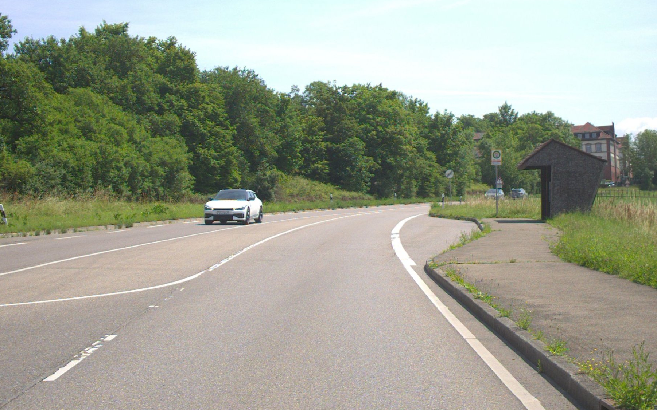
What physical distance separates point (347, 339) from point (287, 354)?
1.25m

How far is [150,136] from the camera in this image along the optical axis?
249 feet

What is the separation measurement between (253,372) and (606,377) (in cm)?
296

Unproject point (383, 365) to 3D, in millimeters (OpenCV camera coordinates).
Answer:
(468, 1362, 10642)

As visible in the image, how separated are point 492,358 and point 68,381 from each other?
3.71m

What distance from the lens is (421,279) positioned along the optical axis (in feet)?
67.6

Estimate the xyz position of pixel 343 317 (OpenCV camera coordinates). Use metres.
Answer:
(0.18, 1.30, 14.56)

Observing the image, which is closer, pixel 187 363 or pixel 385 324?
pixel 187 363

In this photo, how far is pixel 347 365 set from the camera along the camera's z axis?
10674mm

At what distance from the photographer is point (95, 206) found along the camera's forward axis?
183ft

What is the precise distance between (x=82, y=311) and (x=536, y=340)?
633cm

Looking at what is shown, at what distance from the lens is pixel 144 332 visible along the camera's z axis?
1311 centimetres

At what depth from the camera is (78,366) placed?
10661 mm

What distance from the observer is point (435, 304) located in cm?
1616

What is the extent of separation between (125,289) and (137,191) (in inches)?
2108

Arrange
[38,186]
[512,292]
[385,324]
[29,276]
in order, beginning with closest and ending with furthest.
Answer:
[385,324] < [512,292] < [29,276] < [38,186]

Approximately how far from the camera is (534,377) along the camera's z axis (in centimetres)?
995

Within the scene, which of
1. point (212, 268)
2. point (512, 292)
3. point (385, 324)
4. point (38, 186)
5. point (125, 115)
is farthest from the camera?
point (125, 115)

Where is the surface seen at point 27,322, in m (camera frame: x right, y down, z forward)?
(-3.38, 1.31, 14.05)

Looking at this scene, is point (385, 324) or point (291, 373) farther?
point (385, 324)

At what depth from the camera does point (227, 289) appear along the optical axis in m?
18.7

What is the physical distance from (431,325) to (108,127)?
196ft
